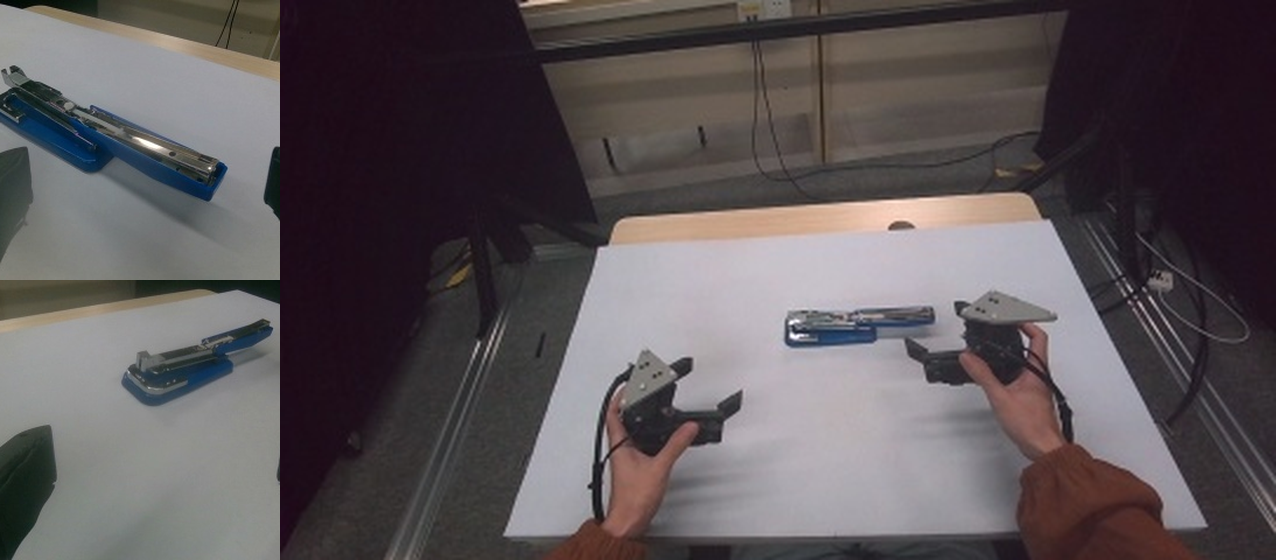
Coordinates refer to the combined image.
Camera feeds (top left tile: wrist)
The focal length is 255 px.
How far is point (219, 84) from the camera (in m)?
0.287
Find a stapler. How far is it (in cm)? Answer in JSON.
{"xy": [111, 137], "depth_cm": 17.7}
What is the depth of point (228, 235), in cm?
15.7
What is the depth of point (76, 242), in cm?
15.4
